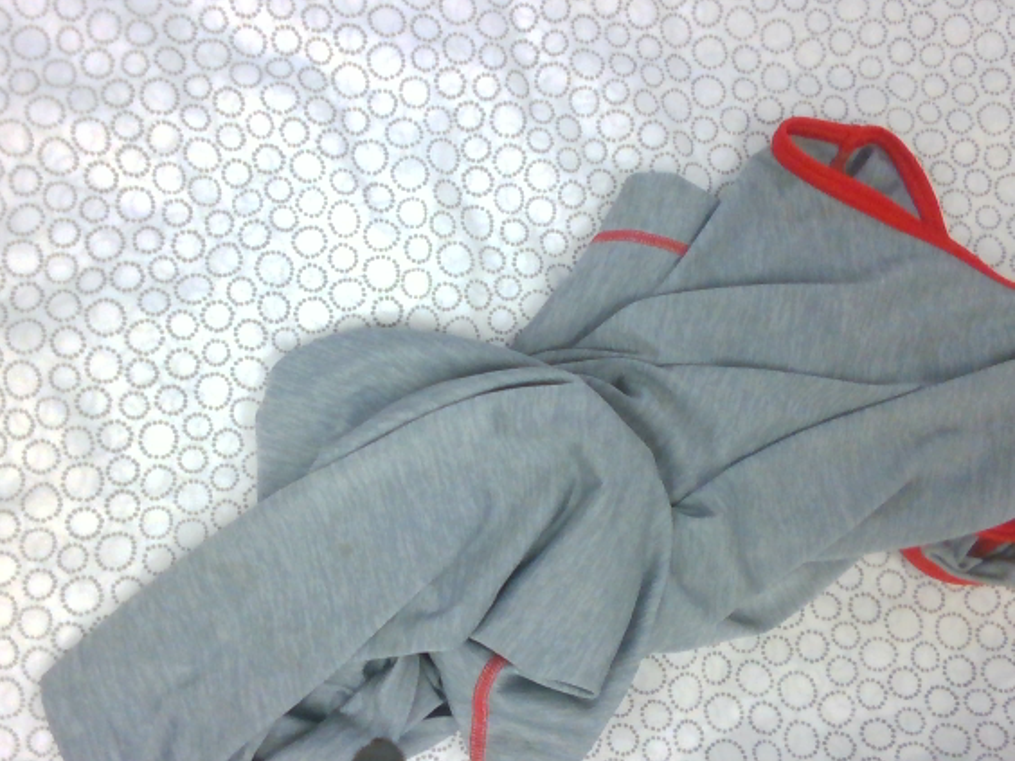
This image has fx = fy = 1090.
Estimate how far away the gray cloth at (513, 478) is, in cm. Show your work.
True size ~ 16.8 cm
Edge pixels: (439, 335), (624, 693)
Size in pixels = sqrt((624 - 439)**2 + (693 - 335)**2) = 403 px
Distance from the camera = focal length * true size / size in pixels = 1090 * 16.8 / 403 = 45.4 cm
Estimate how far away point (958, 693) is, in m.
0.488
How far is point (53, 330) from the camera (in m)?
0.476
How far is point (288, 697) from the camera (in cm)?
43.5
